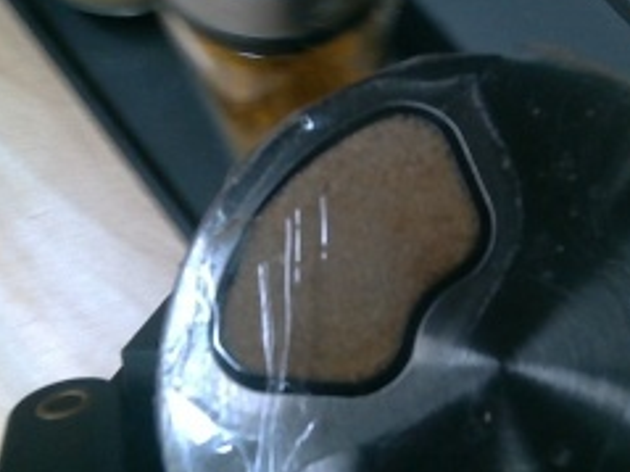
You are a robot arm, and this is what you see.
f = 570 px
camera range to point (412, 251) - 6.9 centimetres
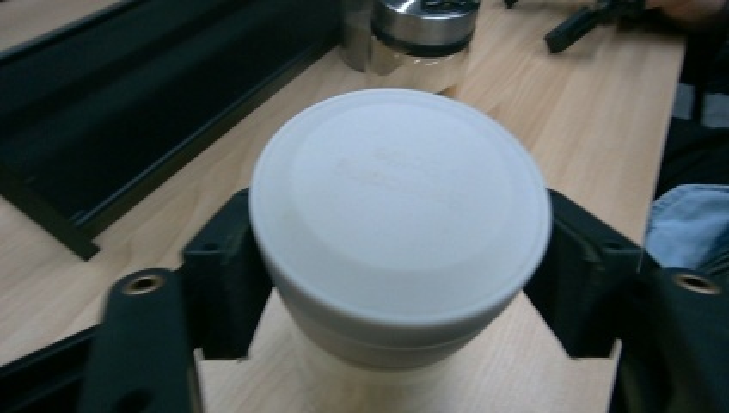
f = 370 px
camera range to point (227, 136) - 28.1 centimetres
